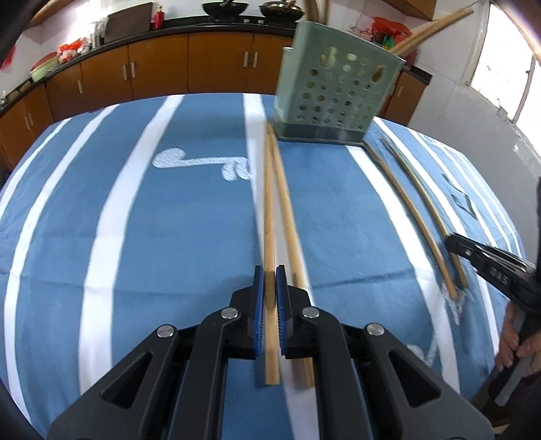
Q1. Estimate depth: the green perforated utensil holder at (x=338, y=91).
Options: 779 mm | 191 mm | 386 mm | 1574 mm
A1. 191 mm

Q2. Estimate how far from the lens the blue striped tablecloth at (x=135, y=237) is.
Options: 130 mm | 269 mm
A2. 130 mm

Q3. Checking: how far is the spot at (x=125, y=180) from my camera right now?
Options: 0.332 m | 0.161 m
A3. 0.161 m

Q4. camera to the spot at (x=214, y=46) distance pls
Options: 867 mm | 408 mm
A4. 867 mm

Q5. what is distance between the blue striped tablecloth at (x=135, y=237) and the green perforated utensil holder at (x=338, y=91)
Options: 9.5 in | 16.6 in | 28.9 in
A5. 9.5 in

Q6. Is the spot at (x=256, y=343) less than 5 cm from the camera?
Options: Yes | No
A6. No

